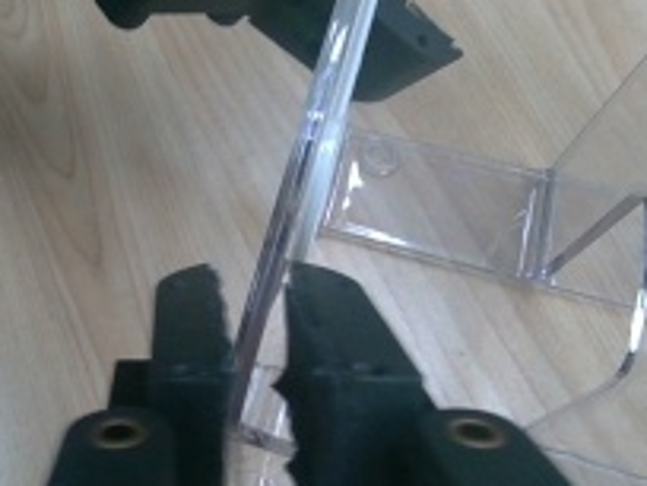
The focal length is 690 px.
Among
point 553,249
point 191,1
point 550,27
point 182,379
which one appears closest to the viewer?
point 182,379

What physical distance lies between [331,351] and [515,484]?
2.7cm

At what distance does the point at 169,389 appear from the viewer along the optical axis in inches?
3.06

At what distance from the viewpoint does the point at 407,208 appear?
268 mm

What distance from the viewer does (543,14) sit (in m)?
0.32

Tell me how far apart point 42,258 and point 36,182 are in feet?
0.11

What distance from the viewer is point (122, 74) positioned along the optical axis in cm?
28.1

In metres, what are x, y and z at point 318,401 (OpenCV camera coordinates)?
(-0.001, 0.020, 0.086)

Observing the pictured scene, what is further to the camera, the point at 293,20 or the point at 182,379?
the point at 293,20

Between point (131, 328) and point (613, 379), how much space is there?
16.4cm

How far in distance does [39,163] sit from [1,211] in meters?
0.03

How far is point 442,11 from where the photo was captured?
12.24 inches

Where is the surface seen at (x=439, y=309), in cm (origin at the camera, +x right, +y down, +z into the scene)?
(3.9, 2.4, 25.2)

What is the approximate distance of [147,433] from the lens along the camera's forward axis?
7.2 centimetres

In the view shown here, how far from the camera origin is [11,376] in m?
0.22

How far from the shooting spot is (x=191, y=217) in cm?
25.7

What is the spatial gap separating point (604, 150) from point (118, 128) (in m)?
0.19

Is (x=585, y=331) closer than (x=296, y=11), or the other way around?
(x=296, y=11)

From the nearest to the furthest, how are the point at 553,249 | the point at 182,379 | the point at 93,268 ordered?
the point at 182,379, the point at 93,268, the point at 553,249

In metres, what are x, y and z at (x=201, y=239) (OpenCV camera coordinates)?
(-0.046, -0.001, 0.253)

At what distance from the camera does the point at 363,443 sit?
82 millimetres

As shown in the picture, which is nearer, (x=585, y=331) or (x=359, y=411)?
(x=359, y=411)

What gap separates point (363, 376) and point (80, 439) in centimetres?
3.3
